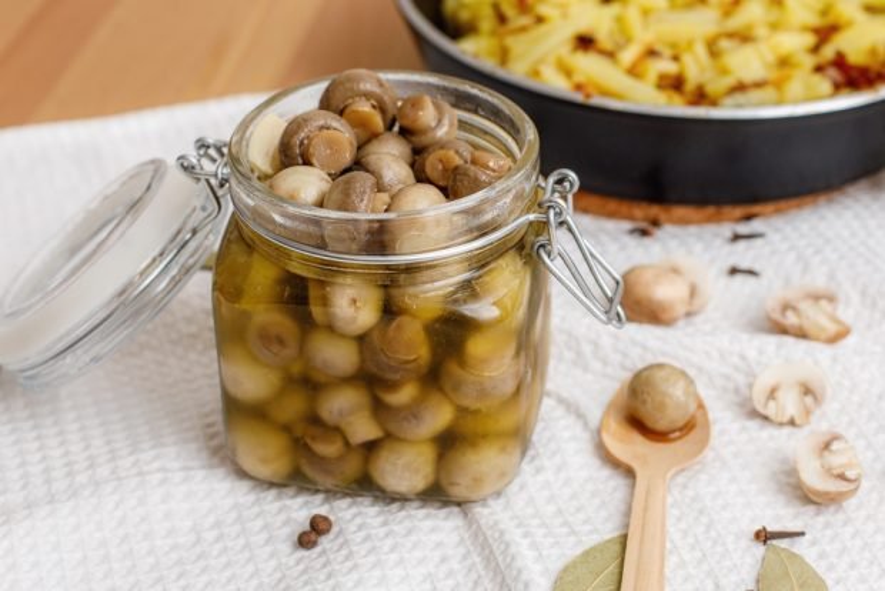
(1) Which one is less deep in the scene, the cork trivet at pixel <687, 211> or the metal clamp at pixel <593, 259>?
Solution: the metal clamp
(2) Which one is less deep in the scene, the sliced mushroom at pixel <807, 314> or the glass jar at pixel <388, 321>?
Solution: the glass jar
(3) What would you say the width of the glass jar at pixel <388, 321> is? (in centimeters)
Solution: 10.9 centimeters
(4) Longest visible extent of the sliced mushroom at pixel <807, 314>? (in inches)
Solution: 1.2 inches
